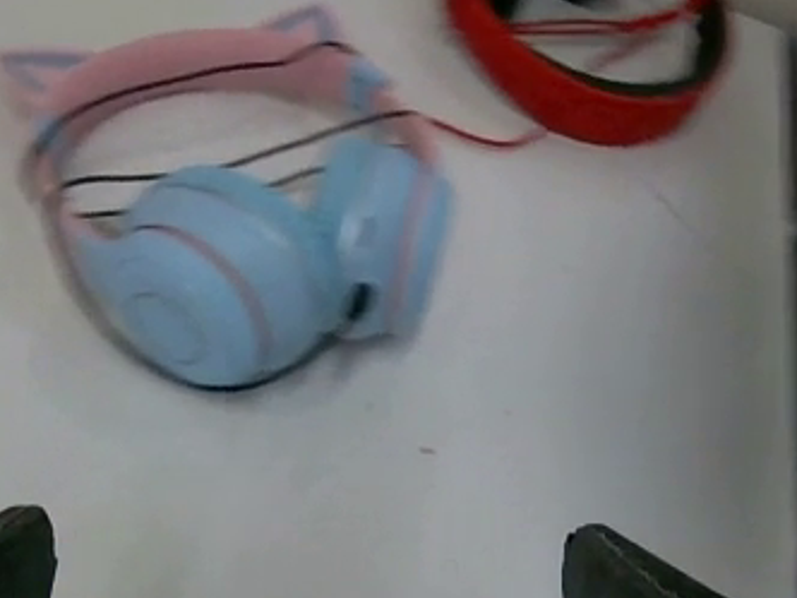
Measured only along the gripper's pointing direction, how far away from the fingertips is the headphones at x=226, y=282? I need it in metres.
0.167 metres.

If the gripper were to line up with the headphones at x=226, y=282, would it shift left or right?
Left.

